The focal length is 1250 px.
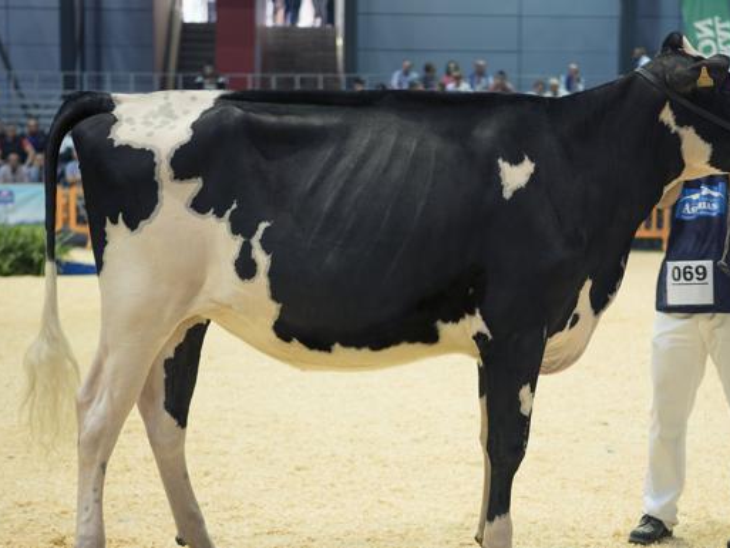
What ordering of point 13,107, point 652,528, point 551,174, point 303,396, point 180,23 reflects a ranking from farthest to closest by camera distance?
1. point 180,23
2. point 13,107
3. point 303,396
4. point 652,528
5. point 551,174

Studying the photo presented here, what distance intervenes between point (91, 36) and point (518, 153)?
28326 millimetres

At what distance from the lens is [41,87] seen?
3082 centimetres

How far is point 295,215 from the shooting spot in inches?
187

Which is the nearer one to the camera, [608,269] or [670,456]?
[608,269]

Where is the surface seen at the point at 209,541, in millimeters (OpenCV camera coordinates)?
(-663, 1144, 5347)

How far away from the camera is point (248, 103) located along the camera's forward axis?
16.4ft

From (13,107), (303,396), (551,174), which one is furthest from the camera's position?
(13,107)

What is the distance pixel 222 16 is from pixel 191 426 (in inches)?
982

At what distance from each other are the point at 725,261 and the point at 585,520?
4.75 ft

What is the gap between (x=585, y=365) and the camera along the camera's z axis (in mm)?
10798

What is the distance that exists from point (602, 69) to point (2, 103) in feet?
48.8

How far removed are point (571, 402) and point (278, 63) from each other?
86.8 ft

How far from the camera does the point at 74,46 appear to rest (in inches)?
1206

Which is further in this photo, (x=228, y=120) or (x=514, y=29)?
(x=514, y=29)

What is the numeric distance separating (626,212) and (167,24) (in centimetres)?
3045

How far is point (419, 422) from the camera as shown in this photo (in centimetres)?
846

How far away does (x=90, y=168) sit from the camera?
193 inches

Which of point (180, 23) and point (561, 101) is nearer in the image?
point (561, 101)

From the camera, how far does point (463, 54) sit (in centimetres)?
3211

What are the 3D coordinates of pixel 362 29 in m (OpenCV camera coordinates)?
(-0.07, -6.31, 32.13)

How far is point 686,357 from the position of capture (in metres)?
5.84

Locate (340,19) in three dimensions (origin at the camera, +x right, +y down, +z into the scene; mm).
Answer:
(-655, -6910, 33834)
